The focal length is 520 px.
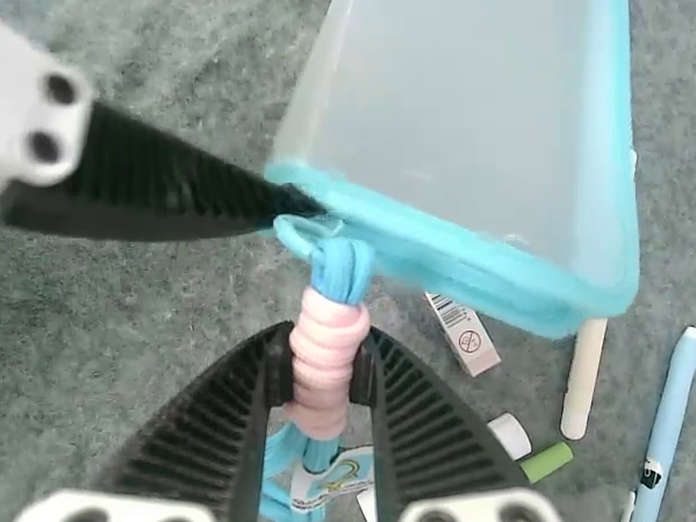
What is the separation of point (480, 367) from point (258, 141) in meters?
0.144

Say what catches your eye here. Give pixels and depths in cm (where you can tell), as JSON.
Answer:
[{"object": "cream stick", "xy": [585, 379], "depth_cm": 25.5}, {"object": "pouch", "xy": [475, 107]}, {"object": "blue pen", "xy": [668, 408], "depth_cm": 26.0}]

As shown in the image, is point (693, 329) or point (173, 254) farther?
point (693, 329)

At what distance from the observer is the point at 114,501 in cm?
7.4

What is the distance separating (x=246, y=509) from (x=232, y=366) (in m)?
0.032

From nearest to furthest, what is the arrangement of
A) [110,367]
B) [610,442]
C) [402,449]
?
[402,449], [110,367], [610,442]

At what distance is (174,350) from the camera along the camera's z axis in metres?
0.235

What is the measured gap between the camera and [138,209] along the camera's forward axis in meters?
0.113

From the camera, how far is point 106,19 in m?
0.232

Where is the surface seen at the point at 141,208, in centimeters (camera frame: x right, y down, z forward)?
(-4.4, -1.1, 11.3)

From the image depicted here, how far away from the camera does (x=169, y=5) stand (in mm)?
235

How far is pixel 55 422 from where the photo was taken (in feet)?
0.754

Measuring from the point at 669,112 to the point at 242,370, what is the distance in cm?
26.3

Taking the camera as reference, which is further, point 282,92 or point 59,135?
point 282,92

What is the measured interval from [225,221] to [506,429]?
0.557 ft

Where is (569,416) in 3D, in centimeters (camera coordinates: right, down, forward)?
(10.8, 7.6, 25.5)

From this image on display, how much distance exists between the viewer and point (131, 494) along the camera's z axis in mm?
79

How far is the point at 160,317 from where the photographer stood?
235 mm
